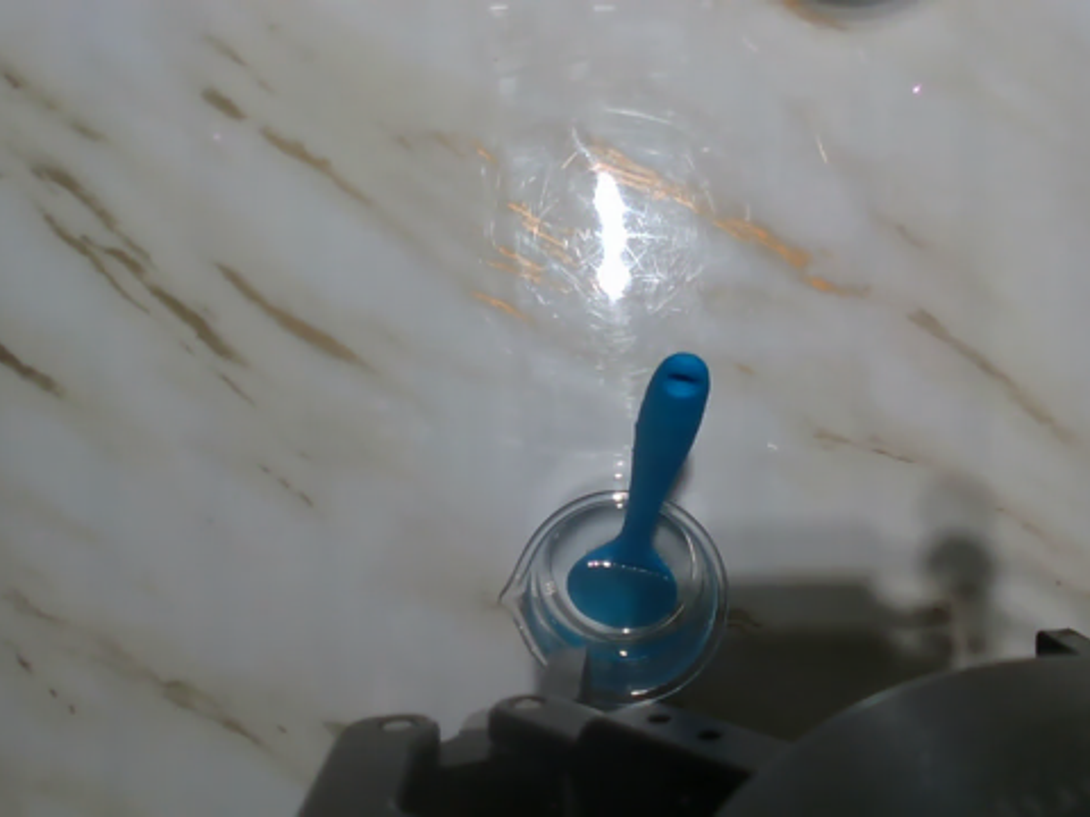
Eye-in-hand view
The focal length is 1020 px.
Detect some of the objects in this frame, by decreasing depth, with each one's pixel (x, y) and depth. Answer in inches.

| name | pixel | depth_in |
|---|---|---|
| clear glass beaker | [655, 661] | 16.0 |
| blue spoon | [623, 582] | 15.7 |

